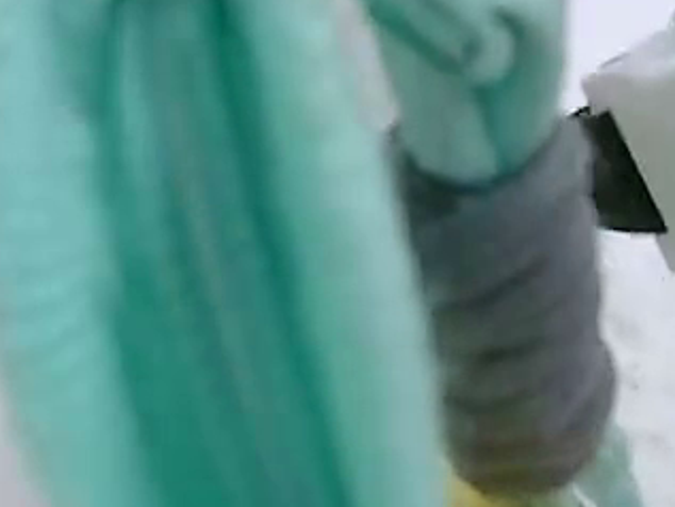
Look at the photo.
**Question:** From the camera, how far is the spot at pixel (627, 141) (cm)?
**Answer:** About 15.9 centimetres.

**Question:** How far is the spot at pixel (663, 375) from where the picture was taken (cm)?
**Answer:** Estimated at 31.8 centimetres.

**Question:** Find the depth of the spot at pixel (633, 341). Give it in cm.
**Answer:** It's roughly 33.0 centimetres from the lens.

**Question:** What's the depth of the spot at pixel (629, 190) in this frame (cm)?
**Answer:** The spot at pixel (629, 190) sits about 16.5 centimetres away.

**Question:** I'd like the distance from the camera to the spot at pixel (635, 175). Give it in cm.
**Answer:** The depth is 16.2 centimetres.

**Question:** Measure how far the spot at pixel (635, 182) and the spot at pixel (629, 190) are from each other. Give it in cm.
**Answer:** approx 0.3 centimetres

